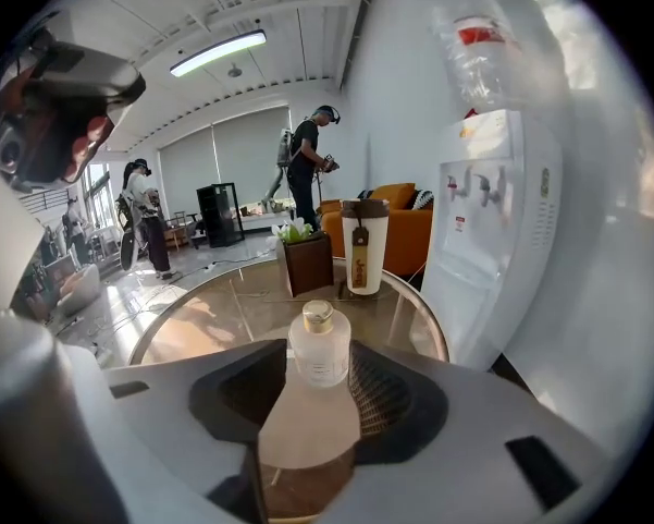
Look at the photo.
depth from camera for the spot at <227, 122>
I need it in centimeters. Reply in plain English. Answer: Along the camera's viewing axis, the spot at <227, 122> is 244 cm out.
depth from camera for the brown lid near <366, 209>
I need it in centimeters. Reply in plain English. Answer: Along the camera's viewing axis, the brown lid near <366, 209> is 24 cm out.
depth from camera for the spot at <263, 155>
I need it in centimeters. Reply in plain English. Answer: Along the camera's viewing axis, the spot at <263, 155> is 277 cm out.
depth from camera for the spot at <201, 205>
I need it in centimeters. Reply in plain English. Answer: Along the camera's viewing axis, the spot at <201, 205> is 226 cm out.
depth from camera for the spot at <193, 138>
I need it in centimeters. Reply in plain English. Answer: Along the camera's viewing axis, the spot at <193, 138> is 243 cm out.
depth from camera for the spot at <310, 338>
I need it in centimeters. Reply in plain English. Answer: Along the camera's viewing axis, the spot at <310, 338> is 15 cm out.
